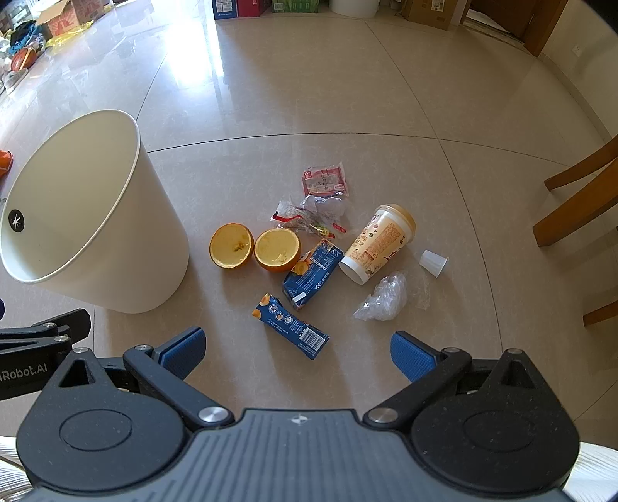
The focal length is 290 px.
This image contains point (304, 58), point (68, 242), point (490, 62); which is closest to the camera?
point (68, 242)

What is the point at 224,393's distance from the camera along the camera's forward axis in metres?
0.436

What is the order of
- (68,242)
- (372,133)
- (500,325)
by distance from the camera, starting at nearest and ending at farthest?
(68,242), (500,325), (372,133)

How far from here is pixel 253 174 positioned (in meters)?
0.574

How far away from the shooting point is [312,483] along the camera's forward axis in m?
0.039

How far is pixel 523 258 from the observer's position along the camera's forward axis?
1.784ft

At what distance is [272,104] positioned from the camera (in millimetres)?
654

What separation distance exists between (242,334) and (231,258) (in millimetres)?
136

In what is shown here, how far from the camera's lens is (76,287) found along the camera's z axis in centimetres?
25.0

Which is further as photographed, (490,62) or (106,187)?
(490,62)

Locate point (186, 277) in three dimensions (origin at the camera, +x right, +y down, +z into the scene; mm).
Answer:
(-206, 24, 497)

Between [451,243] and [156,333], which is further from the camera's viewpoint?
[451,243]

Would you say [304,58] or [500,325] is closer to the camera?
[500,325]

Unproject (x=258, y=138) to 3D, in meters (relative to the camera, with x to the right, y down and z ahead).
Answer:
(-0.095, -0.287, 0.609)

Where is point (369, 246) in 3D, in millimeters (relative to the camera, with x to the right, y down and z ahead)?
(113, -29, 463)

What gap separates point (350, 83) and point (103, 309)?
842mm

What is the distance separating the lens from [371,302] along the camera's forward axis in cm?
44.5

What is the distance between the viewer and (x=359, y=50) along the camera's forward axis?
78.4cm

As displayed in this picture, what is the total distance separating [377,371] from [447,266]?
0.828ft

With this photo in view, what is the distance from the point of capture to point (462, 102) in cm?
72.7

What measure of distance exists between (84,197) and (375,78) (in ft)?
2.706

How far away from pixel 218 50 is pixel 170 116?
377 millimetres

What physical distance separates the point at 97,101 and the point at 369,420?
1109mm
